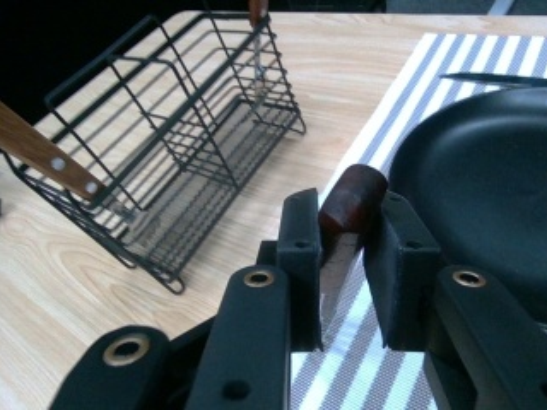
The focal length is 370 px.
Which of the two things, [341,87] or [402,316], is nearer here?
[402,316]

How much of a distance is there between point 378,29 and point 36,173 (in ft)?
1.598

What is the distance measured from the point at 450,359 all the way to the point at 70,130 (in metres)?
0.288

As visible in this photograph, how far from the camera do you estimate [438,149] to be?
30.5 cm

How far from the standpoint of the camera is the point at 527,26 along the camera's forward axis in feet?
1.287

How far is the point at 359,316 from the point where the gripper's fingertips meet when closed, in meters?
0.163

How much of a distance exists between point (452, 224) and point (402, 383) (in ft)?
0.381

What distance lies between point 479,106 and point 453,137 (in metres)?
0.036

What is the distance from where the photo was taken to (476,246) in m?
0.246

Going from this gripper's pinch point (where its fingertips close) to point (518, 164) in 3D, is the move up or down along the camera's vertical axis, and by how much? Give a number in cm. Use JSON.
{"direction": "up", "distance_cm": 3.8}

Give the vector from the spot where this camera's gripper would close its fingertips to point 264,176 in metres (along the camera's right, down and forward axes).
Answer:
(-0.027, -0.034, 0.260)

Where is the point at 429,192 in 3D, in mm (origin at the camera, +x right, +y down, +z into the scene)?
(123, -10, 283)

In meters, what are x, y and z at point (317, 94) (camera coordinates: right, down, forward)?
(0.052, -0.129, 0.431)

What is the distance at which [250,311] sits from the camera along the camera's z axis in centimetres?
6.1

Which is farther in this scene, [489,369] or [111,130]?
[111,130]

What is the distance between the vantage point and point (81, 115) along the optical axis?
0.282 metres

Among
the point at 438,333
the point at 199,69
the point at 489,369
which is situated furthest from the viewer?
the point at 199,69

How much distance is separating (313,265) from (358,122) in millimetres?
330

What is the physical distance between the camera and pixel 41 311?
1.152ft

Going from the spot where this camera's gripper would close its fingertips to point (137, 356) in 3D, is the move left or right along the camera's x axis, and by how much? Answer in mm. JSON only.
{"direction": "left", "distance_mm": 38}

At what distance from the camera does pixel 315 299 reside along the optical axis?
0.077m

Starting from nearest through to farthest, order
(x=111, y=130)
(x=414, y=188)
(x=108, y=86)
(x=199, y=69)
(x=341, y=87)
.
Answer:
1. (x=414, y=188)
2. (x=341, y=87)
3. (x=111, y=130)
4. (x=199, y=69)
5. (x=108, y=86)

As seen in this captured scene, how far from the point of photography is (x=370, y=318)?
249 millimetres

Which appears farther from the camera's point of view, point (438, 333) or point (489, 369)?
point (438, 333)

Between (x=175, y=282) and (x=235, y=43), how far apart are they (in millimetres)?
409

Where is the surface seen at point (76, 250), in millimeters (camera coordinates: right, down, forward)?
(-197, 45, 389)

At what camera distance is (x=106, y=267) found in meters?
0.361
